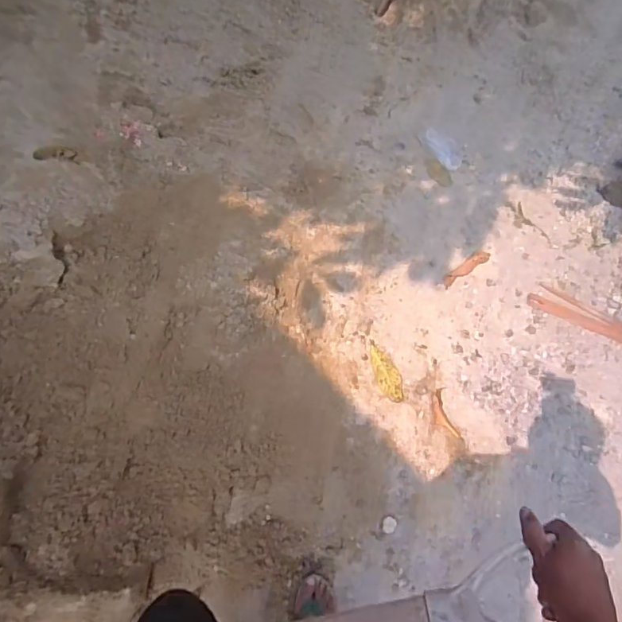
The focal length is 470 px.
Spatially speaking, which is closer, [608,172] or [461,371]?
[461,371]

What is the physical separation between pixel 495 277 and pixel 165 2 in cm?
160.0

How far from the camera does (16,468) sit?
117.4 centimetres

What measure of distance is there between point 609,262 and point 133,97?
1.699 m

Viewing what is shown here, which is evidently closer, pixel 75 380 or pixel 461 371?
pixel 75 380

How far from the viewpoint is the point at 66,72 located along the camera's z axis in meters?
1.520

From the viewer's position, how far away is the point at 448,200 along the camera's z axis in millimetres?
1671

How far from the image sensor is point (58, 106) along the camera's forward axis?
1471 mm

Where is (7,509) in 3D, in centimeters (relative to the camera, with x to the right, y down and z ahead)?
(-65.6, 42.5, 114.9)

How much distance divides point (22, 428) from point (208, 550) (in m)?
0.537

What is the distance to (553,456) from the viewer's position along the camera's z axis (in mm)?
1350

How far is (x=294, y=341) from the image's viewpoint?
147.5 centimetres

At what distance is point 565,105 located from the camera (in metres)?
1.827

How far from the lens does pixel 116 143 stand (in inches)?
57.49

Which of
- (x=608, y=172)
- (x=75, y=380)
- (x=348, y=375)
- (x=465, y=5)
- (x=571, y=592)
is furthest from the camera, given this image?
(x=465, y=5)

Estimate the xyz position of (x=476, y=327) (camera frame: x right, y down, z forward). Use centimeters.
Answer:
(54.6, 5.0, 152.5)

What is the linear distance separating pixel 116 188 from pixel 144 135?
0.671ft

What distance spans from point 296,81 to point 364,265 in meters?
0.760

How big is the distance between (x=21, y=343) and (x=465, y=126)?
1.650 m

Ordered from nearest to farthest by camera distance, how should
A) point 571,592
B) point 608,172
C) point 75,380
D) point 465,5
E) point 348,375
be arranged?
1. point 571,592
2. point 75,380
3. point 348,375
4. point 608,172
5. point 465,5

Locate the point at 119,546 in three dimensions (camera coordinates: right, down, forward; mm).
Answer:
(-439, 542, 1213)

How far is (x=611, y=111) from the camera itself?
1801mm

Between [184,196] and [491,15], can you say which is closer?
[184,196]
